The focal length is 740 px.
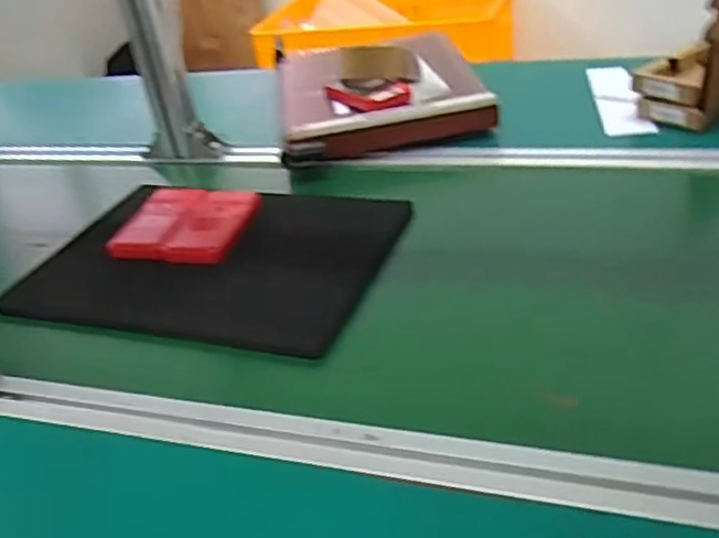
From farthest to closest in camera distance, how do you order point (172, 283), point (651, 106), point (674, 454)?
point (674, 454)
point (651, 106)
point (172, 283)

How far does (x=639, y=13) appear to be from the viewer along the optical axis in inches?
73.30

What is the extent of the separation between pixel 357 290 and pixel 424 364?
1.314ft

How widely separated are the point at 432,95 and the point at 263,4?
153.4cm

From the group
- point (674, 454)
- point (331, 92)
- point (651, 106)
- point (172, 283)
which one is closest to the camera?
point (172, 283)

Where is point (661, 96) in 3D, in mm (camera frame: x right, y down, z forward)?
(336, -192, 818)

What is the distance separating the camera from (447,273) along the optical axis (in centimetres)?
98.7

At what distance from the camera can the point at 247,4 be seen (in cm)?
225.7

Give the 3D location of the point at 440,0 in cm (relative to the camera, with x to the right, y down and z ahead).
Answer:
(22.4, -74.3, 203.4)

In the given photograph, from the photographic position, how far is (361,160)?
2.881 ft

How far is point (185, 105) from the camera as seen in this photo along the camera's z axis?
90.8cm

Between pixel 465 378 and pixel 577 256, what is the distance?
225mm

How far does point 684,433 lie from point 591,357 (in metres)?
0.163

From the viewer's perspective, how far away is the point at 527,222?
3.176ft

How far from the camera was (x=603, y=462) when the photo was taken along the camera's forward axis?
0.462m

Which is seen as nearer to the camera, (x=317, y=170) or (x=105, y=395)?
(x=105, y=395)

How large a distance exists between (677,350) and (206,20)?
1.844 m

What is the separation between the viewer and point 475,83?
0.914 meters

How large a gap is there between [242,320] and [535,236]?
50.4cm

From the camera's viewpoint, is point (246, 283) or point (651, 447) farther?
point (651, 447)

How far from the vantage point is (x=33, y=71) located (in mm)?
2327

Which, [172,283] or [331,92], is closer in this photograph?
[172,283]

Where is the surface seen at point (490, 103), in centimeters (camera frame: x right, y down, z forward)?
(15.1, -19.1, 84.7)
